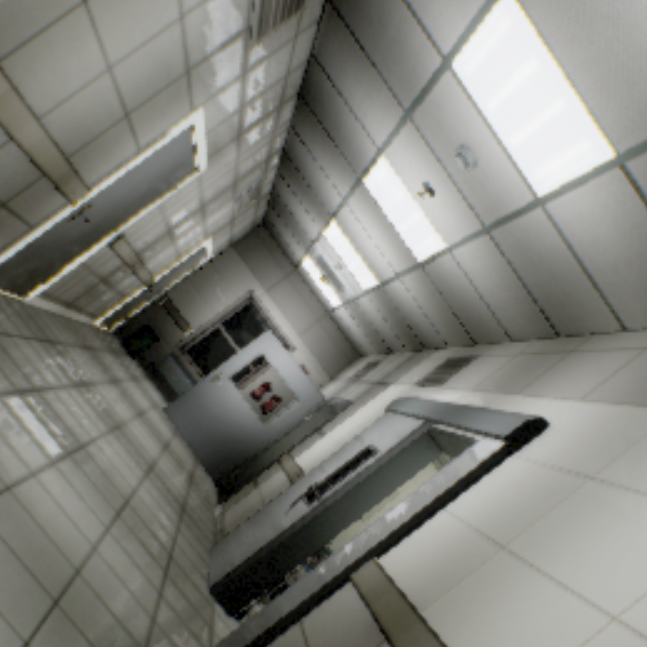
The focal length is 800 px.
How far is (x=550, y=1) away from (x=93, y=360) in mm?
6837

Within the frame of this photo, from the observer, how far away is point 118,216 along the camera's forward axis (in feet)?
24.3

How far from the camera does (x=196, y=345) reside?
14752 mm

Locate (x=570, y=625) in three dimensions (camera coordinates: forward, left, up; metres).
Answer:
(2.50, -0.81, -1.00)

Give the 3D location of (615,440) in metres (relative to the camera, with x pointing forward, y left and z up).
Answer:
(3.65, -1.36, -0.56)

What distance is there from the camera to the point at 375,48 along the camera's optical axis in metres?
5.82

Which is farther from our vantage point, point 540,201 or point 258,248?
point 258,248

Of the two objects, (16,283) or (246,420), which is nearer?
(16,283)

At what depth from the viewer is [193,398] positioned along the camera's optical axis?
12007mm

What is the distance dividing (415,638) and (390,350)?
9.09 meters

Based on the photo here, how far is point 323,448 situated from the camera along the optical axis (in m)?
8.62

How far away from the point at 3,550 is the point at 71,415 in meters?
3.02

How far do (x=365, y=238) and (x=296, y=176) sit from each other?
157 centimetres

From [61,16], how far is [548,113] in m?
2.44

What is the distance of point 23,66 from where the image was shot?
3.91m

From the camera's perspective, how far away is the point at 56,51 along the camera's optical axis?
13.1ft

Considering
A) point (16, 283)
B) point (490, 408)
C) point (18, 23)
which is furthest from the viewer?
point (16, 283)

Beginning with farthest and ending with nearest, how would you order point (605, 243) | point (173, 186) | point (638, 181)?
point (173, 186) → point (605, 243) → point (638, 181)

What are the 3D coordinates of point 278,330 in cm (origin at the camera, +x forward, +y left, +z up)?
(1482, 82, -23)

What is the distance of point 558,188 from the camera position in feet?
15.7

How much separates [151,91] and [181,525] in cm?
356

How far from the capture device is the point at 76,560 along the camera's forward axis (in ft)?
12.2

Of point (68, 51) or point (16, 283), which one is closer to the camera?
point (68, 51)
